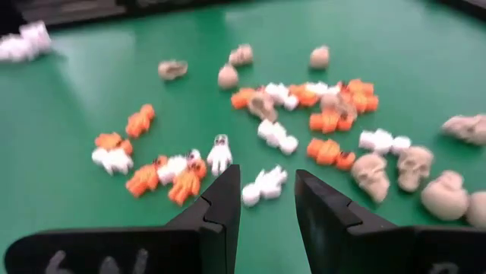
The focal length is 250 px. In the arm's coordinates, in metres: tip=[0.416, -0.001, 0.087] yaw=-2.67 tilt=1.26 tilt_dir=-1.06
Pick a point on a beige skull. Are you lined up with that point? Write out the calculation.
Beige skull: pixel (466, 128)
Where the gripper would land, going straight down: (275, 249)
Gap right in the picture: about 0.151 m
Gap up in the picture: about 0.076 m
Picture right, in the arm's axes = (cos(yaw), sin(yaw)) = (cos(-2.67), sin(-2.67)) = (-0.891, -0.454)
Picture up, in the arm's axes = (-sin(yaw), cos(yaw)) = (0.454, -0.891)
Move = gap right * picture right + gap up * picture up = 0.151 * (-0.891, -0.454) + 0.076 * (0.454, -0.891) = (-0.100, -0.136) m
Target = tip + move = (0.416, -0.001) + (-0.100, -0.136) = (0.316, -0.137) m
Length of the move = sqrt((-0.100)^2 + (-0.136)^2) = 0.169 m
Lined up (within 0.02 m)? 0.169 >= 0.02, so no
